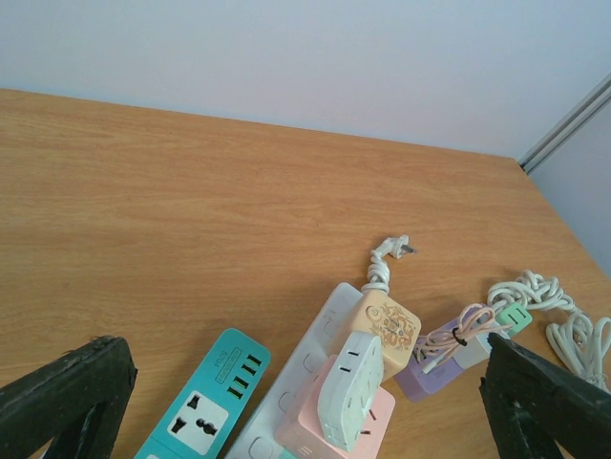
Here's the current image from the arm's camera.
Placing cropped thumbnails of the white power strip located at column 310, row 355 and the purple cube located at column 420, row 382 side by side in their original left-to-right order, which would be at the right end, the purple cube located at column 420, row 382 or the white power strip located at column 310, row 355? the purple cube
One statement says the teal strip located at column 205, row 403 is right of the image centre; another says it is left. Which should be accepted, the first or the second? the second
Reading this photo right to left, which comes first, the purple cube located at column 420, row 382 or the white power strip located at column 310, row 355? the purple cube
